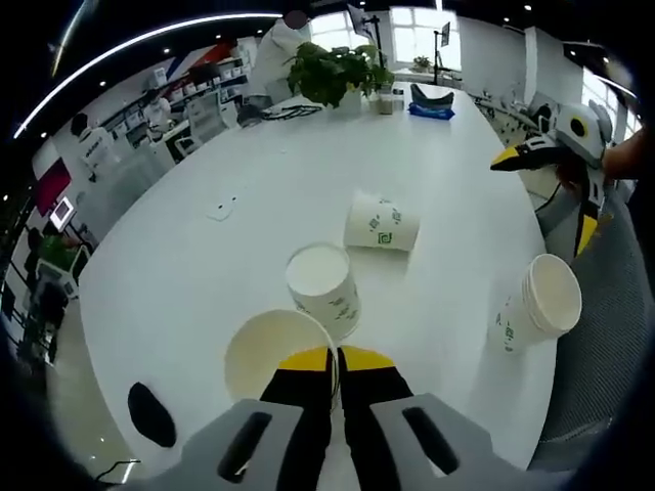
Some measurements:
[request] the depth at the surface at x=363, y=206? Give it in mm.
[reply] 240 millimeters
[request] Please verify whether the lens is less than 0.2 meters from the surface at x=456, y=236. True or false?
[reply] false
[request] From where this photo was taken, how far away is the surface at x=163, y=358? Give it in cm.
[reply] 20.2 centimeters
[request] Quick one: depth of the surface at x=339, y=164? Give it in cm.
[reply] 44.5 centimeters
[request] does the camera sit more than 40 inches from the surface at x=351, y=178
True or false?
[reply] false
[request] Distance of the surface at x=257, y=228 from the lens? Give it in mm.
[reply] 342 millimeters
